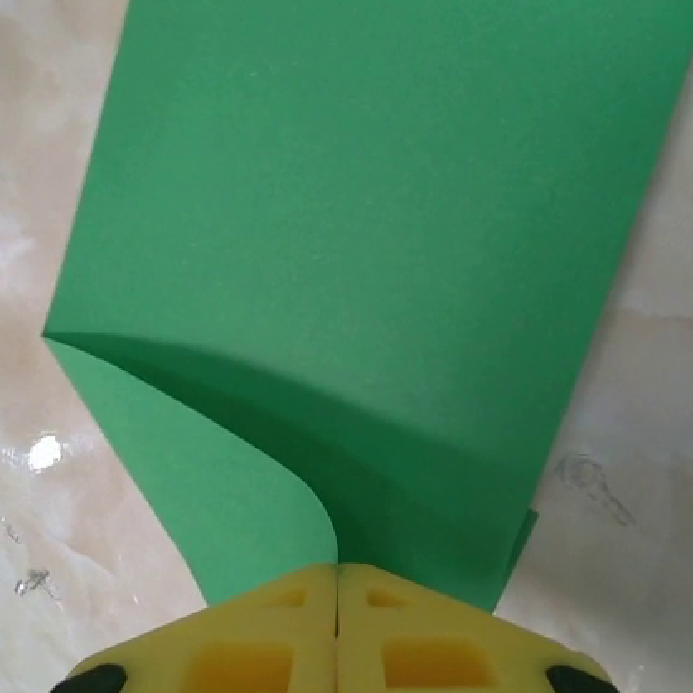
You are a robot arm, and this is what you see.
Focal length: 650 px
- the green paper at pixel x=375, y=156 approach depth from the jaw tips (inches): 1.8
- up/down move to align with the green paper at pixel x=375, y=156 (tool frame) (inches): up: 2.1
